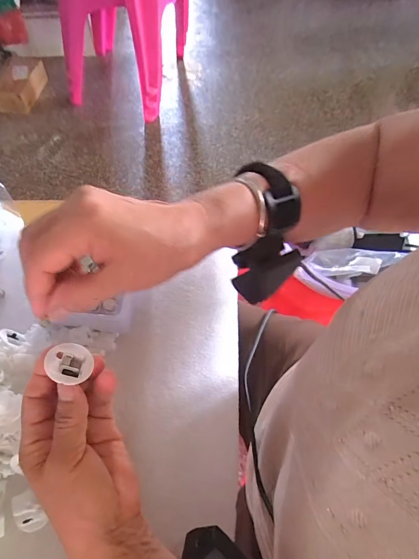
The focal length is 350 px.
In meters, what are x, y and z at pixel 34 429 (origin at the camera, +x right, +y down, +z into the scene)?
(-0.125, 0.107, 0.214)

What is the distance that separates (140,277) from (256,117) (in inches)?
69.98

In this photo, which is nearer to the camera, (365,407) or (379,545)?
(379,545)

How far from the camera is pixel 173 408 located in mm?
293

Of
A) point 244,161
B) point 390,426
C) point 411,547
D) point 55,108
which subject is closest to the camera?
point 411,547

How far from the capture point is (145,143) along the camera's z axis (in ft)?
5.617

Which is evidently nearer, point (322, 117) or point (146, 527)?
point (146, 527)

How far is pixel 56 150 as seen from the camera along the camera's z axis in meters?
1.657

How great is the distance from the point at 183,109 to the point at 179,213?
1.775 meters

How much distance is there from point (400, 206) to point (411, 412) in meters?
0.186

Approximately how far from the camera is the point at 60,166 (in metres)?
1.534

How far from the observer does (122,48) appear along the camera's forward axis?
2.115m

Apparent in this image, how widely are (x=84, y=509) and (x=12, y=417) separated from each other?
10.7 centimetres

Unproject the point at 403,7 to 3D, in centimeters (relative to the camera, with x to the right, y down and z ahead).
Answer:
(100.2, -141.0, 231.5)

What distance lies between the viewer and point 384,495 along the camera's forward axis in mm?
176

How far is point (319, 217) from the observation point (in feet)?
1.127

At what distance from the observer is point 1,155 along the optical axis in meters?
1.657

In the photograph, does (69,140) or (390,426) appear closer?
(390,426)

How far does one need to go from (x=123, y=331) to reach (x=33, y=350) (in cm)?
8.5

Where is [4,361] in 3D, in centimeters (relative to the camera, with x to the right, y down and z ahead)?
(-18.4, 7.5, 27.7)

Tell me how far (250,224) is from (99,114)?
68.59 inches

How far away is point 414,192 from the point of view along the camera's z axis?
30.7 centimetres

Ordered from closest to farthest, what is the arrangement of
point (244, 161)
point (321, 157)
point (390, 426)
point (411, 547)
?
point (411, 547) → point (390, 426) → point (321, 157) → point (244, 161)
